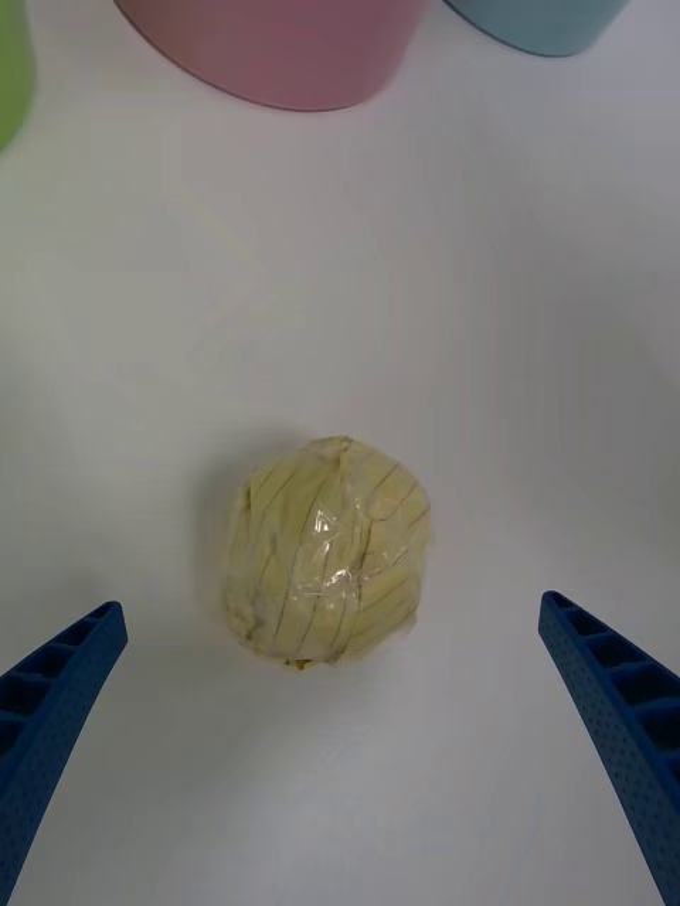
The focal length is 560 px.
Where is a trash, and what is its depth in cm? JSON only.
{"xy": [329, 549], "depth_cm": 14.2}
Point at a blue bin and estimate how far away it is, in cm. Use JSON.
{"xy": [541, 21], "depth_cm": 30.2}
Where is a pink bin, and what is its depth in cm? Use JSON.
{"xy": [275, 50], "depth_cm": 22.2}
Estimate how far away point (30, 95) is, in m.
0.208
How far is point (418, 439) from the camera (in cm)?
22.5
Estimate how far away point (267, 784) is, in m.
0.175
